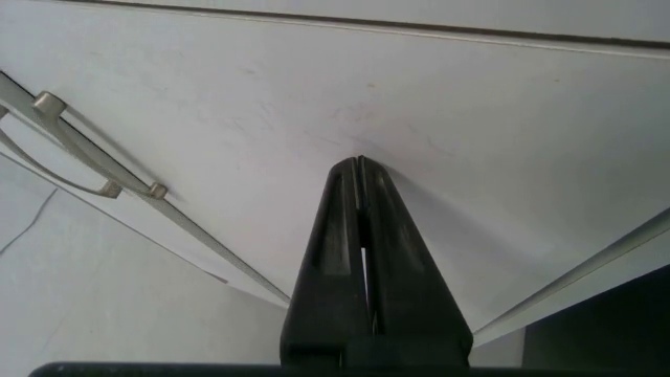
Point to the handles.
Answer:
[83, 153]

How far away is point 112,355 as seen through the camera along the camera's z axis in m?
0.783

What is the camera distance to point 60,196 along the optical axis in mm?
1088

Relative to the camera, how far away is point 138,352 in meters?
0.777
